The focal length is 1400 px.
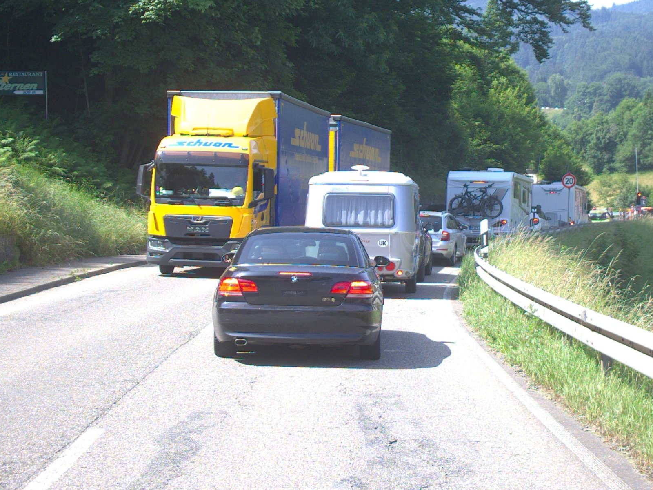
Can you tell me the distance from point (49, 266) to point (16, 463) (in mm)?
21259

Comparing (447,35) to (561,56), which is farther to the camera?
(561,56)

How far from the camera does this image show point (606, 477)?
27.1 ft

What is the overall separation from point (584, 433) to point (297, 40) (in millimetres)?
39594

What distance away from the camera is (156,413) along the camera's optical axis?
10535 millimetres

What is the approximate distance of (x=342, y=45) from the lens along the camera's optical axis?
164 feet

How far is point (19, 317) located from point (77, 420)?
31.2 feet

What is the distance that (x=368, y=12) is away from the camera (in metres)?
60.0

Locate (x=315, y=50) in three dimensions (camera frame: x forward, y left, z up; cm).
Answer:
(5491, 44, 760)

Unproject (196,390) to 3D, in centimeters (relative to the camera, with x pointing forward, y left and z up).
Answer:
(1192, 111, -123)

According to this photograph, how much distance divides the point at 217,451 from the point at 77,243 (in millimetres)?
23798

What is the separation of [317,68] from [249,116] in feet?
70.1

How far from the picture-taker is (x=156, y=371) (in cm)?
1330

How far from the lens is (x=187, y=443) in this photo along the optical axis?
9.23 m

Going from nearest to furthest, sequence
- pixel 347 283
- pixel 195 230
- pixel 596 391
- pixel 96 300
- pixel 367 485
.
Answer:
pixel 367 485 → pixel 596 391 → pixel 347 283 → pixel 96 300 → pixel 195 230

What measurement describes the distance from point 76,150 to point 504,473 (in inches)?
1364

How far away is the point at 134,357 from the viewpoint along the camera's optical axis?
14311 mm

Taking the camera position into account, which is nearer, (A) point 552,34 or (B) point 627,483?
(B) point 627,483

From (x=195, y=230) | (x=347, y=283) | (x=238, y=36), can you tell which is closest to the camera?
(x=347, y=283)

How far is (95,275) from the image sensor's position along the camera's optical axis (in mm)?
28435

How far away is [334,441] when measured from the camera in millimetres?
9366

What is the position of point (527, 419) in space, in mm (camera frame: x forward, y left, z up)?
(10726, -1545, -1328)

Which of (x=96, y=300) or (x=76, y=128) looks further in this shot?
(x=76, y=128)
